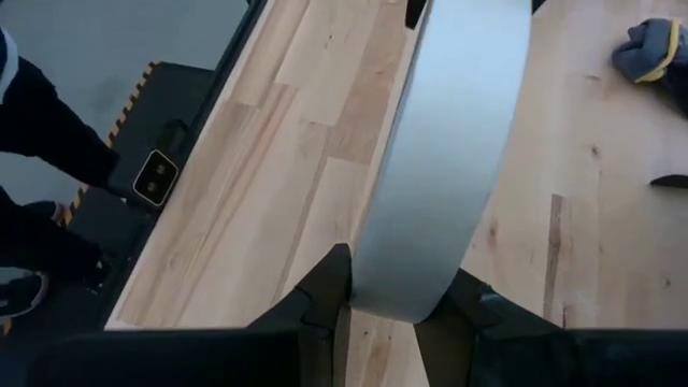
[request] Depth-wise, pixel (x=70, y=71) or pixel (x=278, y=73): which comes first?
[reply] Pixel (x=278, y=73).
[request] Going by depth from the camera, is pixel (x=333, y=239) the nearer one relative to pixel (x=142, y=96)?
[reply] Yes.
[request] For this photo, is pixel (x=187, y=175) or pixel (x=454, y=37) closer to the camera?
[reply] Pixel (x=454, y=37).
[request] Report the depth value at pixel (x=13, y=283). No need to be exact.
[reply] 1137 mm.
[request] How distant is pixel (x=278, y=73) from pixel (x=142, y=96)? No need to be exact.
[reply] 1340 mm.
